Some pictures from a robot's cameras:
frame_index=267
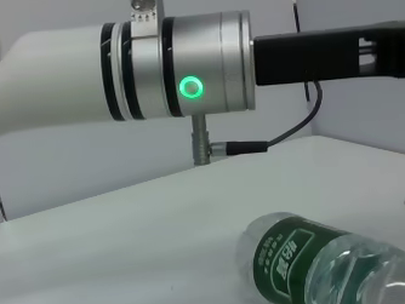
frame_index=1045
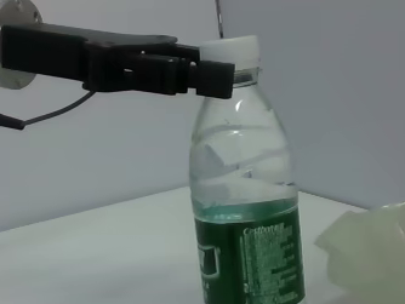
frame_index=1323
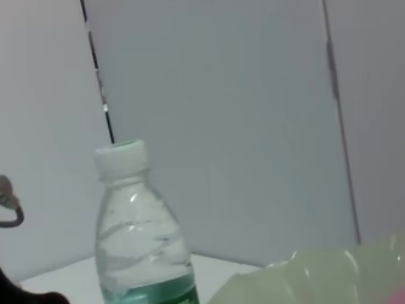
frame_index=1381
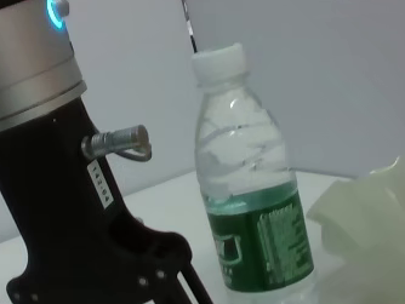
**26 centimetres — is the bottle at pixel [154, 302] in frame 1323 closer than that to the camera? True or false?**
false

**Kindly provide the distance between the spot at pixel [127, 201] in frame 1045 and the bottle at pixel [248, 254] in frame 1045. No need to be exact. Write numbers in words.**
fifty-one centimetres

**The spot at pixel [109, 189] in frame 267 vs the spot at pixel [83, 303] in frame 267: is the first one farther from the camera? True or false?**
true

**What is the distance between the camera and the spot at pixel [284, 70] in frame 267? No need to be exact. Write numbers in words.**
forty-two centimetres

